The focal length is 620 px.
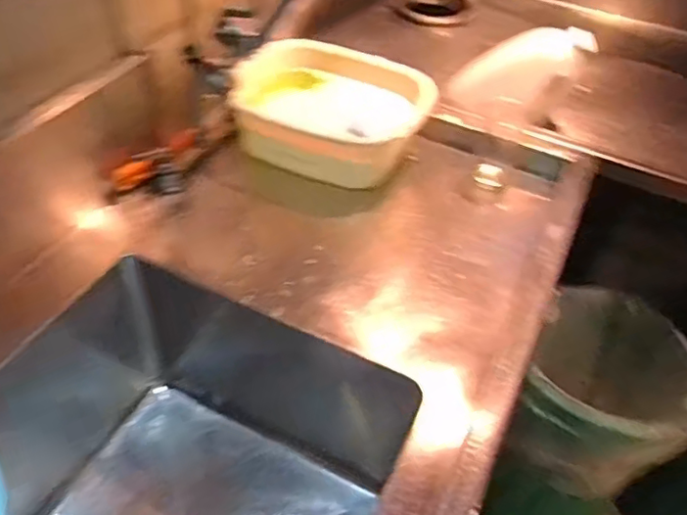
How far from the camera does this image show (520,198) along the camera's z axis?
3.628 ft

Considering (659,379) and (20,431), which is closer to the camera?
(20,431)

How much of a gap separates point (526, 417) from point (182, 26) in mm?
919

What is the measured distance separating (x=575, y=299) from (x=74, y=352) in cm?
101.4

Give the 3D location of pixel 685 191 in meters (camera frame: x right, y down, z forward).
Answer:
(0.651, -0.126, 1.172)

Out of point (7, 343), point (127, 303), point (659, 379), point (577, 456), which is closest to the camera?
point (7, 343)

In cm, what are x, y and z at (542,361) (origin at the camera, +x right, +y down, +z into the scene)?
(48.0, 25.1, 148.2)

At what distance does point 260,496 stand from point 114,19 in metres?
0.82

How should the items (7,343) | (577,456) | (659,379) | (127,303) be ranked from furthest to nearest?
(659,379) > (577,456) > (127,303) > (7,343)

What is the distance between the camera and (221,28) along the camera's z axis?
953 mm

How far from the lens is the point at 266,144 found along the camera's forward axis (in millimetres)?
1115

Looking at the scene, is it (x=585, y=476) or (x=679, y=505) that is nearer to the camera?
(x=585, y=476)

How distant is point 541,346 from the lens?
4.835 ft

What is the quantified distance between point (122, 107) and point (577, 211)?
31.05 inches

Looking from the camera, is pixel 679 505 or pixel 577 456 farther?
pixel 679 505

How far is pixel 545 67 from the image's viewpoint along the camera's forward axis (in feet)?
3.78

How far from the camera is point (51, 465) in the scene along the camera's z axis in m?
1.01

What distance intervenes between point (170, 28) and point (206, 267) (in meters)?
0.41

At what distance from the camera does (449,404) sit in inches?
39.69

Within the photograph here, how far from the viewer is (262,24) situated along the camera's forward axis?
3.113ft

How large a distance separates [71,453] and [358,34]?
50.88 inches

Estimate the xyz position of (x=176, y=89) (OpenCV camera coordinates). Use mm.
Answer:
(-287, -289, 1059)

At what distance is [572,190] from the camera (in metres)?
1.09
